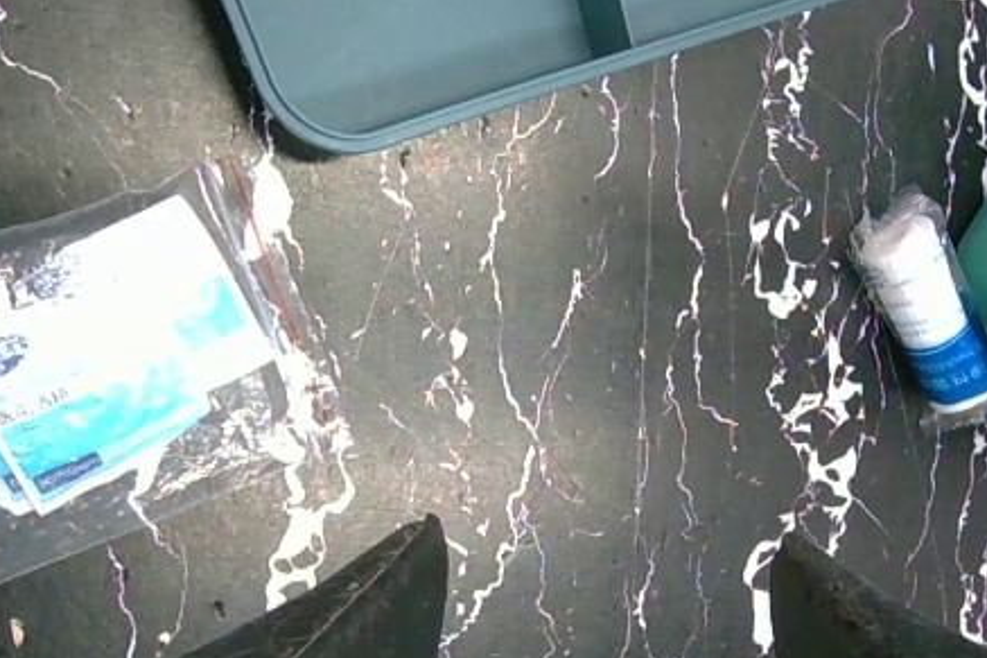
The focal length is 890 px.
Input: In which direction and by how much should the end effector translate sideways to align with the dark teal divided plastic tray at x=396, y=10? In centimeters, please. Roughly is fine. Use a full sentence.
Output: The lateral move that lines the hand up with the dark teal divided plastic tray is 6 centimeters to the left.
Input: depth of the dark teal divided plastic tray
In centimeters, please. Roughly is fine. Use a full sentence.
Output: The distance from the camera to the dark teal divided plastic tray is 25 centimeters.
